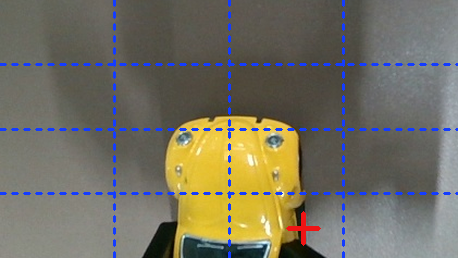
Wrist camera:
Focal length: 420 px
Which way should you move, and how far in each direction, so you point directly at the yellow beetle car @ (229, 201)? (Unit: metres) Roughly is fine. Left: 0.00 m; up: 0.03 m.
